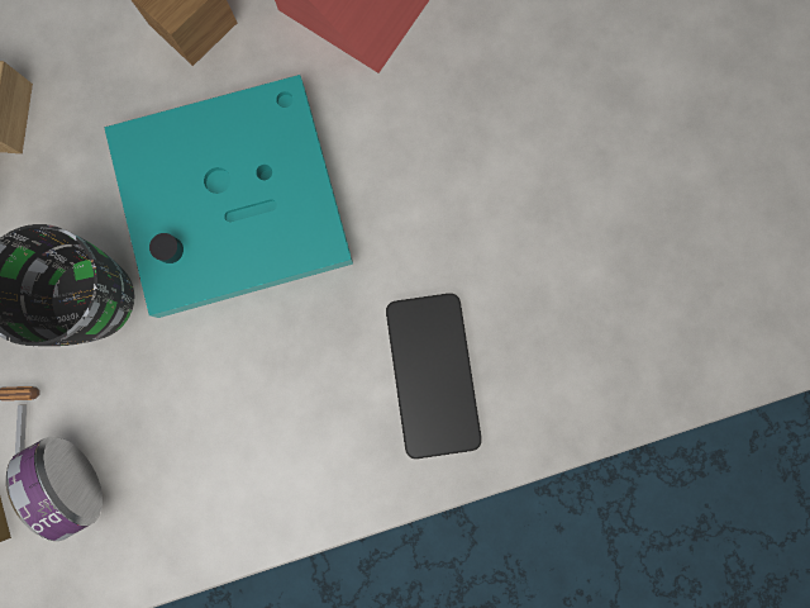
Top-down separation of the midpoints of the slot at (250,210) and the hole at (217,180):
4 cm
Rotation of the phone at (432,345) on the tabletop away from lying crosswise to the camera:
82°
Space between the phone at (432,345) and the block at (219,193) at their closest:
5 cm
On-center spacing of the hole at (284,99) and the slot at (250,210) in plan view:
11 cm
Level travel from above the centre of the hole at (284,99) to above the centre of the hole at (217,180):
10 cm
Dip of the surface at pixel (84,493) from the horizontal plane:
90°
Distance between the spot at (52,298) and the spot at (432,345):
37 cm
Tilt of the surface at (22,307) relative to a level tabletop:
84°
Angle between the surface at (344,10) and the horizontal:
40°
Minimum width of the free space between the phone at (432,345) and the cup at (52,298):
24 cm
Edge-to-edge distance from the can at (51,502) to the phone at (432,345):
28 cm
